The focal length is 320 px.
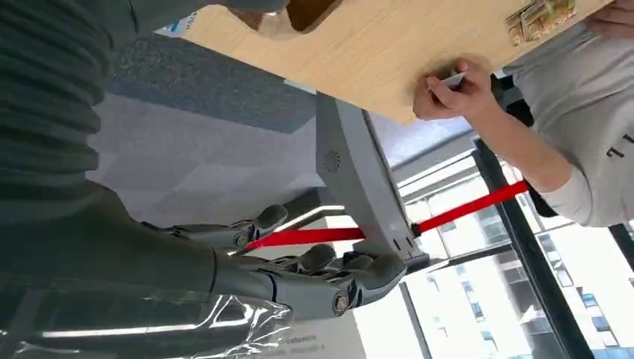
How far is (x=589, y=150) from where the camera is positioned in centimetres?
72.8

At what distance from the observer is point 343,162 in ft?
4.384

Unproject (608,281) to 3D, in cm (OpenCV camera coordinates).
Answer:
(234.2, 80.2, 257.5)

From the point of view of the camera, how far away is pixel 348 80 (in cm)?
43.0

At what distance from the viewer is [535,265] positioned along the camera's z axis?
282.2 cm

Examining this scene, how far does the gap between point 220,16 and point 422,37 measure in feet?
0.793

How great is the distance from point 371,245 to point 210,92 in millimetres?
1057

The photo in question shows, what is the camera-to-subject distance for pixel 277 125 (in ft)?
6.700

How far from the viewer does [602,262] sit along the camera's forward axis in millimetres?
2616

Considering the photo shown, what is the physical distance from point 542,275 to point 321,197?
2.121 metres

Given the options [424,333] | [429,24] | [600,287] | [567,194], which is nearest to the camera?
[429,24]

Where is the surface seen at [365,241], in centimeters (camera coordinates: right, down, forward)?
(18.6, 23.1, 124.4)

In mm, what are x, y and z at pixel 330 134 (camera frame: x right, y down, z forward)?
(54, -206, 1402)

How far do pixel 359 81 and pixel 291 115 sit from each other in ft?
5.242

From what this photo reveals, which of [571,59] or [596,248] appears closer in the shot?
[571,59]

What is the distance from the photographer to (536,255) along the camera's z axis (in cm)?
283.3

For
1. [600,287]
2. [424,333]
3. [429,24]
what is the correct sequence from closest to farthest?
1. [429,24]
2. [600,287]
3. [424,333]

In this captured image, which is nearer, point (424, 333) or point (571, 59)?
point (571, 59)

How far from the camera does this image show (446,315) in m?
3.518

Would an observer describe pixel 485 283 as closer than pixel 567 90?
No

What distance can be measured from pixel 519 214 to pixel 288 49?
10.698 feet

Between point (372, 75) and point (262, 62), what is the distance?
16.0cm

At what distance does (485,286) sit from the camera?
328.5 centimetres
